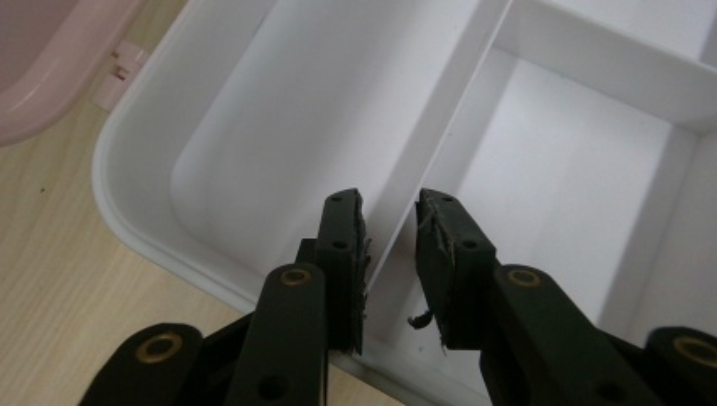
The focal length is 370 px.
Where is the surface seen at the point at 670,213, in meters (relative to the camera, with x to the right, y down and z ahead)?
(0.149, 0.005, 0.174)

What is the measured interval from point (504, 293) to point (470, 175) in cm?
11.4

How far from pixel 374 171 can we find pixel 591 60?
11.1 centimetres

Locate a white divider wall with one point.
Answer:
(448, 109)

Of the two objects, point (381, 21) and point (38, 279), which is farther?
point (38, 279)

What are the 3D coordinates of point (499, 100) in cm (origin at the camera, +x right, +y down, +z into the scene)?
(7.0, -5.1, 18.2)

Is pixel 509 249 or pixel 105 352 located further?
pixel 105 352

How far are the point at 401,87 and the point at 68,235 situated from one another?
0.713 ft

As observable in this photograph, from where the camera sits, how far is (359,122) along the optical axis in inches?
6.99

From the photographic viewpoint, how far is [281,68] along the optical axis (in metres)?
0.180

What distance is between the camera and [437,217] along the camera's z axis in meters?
0.091

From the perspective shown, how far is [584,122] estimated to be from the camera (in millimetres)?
180

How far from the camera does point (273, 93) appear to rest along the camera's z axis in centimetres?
17.8

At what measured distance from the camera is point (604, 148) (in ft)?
0.586

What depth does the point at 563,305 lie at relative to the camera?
0.208ft

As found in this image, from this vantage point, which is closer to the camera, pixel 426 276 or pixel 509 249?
pixel 426 276

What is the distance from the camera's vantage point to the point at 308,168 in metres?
0.174

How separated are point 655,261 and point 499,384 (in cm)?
15.0
